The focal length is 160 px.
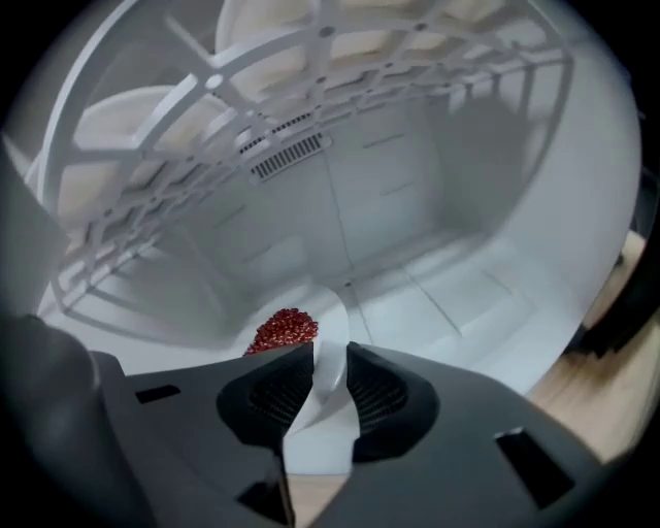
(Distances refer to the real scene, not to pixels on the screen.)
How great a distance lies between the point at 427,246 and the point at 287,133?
208mm

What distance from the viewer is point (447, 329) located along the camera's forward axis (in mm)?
101

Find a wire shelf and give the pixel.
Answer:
[259,125]

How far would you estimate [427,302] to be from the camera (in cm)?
12.7

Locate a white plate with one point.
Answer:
(332, 306)

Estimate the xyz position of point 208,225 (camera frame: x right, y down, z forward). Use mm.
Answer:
(-150, -51, 162)

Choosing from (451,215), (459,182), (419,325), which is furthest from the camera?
(451,215)

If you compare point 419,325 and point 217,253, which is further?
point 217,253

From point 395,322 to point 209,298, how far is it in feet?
0.73

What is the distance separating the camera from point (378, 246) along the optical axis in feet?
0.67

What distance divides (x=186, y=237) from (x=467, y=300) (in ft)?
1.03

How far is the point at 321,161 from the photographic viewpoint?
14.8 centimetres

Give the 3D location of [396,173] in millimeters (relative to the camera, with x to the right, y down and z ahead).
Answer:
(78, -109, 160)

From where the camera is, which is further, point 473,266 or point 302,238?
point 302,238

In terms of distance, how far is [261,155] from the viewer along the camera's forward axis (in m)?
0.14

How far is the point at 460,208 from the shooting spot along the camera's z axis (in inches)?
6.19

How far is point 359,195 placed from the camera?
0.558 ft

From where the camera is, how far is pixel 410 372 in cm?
6.0

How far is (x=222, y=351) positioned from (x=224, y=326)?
0.03 m
